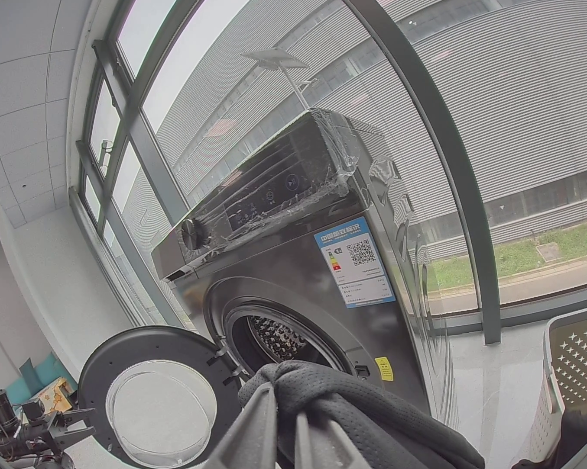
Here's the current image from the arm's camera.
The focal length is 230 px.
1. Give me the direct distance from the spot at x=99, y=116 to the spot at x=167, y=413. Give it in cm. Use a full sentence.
Measured in 3D, the distance from the spot at x=99, y=116 to the spot at x=167, y=413 is 271.3 cm.
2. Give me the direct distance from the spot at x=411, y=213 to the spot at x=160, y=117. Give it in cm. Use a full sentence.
Measured in 3D, the distance from the spot at x=411, y=213 to the spot at x=160, y=117 is 164.4 cm.
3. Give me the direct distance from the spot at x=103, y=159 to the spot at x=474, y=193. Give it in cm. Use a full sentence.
Measured in 3D, the distance from the spot at x=103, y=159 to the spot at x=474, y=193 is 290.4 cm.
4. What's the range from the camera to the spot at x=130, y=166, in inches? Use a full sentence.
In this image, the depth of the spot at x=130, y=166 is roughly 69.0 in.
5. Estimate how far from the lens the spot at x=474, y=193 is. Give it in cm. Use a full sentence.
Looking through the camera, the spot at x=474, y=193 is about 55.0 cm away.
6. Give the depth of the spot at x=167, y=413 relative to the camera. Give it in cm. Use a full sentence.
The range from the camera to the spot at x=167, y=413 is 41.2 cm.
